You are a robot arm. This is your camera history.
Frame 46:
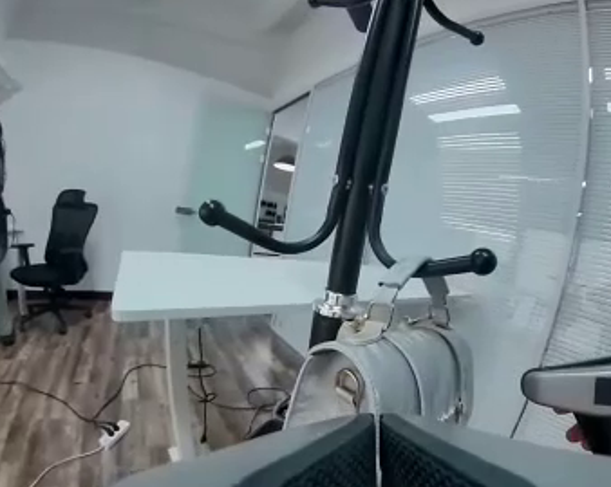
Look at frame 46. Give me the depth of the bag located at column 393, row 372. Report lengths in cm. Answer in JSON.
{"answer_cm": 17}
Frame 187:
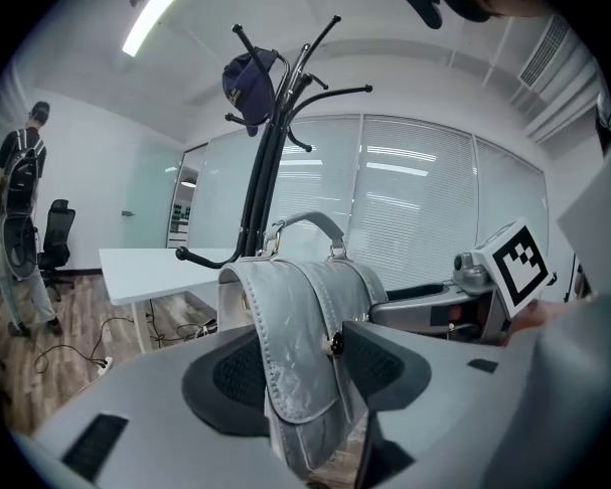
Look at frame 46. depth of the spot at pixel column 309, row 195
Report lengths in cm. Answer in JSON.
{"answer_cm": 229}
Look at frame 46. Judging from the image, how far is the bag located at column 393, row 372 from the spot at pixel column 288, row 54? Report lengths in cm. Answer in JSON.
{"answer_cm": 378}
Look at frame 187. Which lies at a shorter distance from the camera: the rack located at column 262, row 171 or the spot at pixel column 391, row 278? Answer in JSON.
{"answer": "rack located at column 262, row 171"}
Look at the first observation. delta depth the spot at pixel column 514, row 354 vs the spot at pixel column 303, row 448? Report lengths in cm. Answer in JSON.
{"answer_cm": 71}
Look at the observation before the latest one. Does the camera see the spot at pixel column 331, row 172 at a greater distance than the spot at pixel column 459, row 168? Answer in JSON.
{"answer": true}
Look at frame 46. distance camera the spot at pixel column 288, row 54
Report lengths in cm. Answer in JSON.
{"answer_cm": 310}
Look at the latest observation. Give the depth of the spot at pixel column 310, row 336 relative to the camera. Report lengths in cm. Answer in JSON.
{"answer_cm": 8}
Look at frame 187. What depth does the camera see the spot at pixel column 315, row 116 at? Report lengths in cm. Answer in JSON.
{"answer_cm": 128}
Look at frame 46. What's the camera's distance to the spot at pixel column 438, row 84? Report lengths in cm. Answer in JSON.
{"answer_cm": 130}
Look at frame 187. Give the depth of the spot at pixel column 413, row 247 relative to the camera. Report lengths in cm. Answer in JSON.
{"answer_cm": 95}
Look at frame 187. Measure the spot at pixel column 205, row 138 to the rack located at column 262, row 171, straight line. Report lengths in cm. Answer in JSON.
{"answer_cm": 274}
